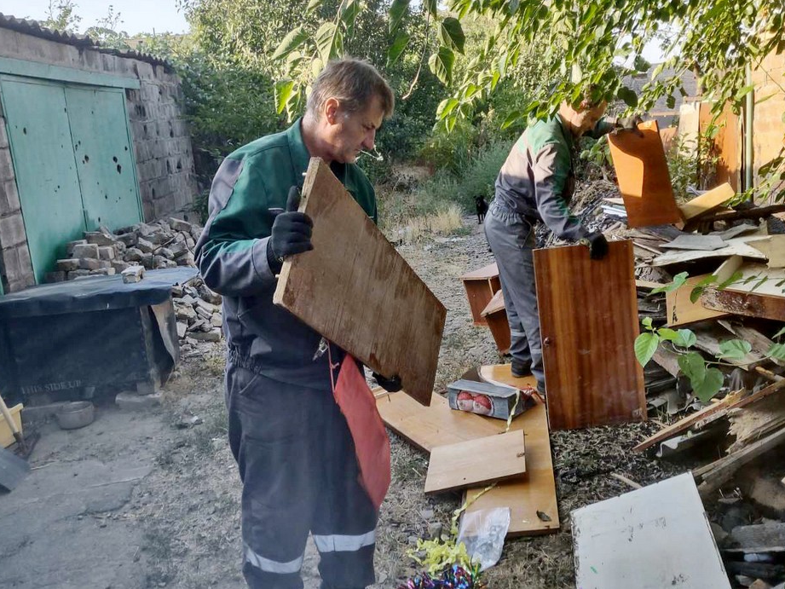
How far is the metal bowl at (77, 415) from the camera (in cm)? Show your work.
Opposite edges: (55, 415), (95, 415)
True size ~ 29.6 cm
Size in pixels = 95 - 55 = 40 px
Focal length ~ 650 px
Distance = focal length * true size / size in pixels = 650 * 29.6 / 40 = 481.0 cm
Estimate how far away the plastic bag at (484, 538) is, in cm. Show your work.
Opposite edges: (484, 508), (484, 570)
True size ~ 29.0 cm
Size in pixels = 570 - 508 = 62 px
Distance = focal length * true size / size in pixels = 650 * 29.0 / 62 = 304.0 cm
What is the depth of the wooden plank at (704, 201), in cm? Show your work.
Opposite edges: (682, 215), (733, 189)
True size ~ 39.6 cm
Size in pixels = sqrt((733 - 682)**2 + (215 - 189)**2) = 57 px
Distance = focal length * true size / size in pixels = 650 * 39.6 / 57 = 451.6 cm
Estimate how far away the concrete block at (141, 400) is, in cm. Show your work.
Opposite edges: (114, 401), (161, 401)
True size ~ 36.8 cm
Size in pixels = 161 - 114 = 47 px
Distance = focal length * true size / size in pixels = 650 * 36.8 / 47 = 508.9 cm
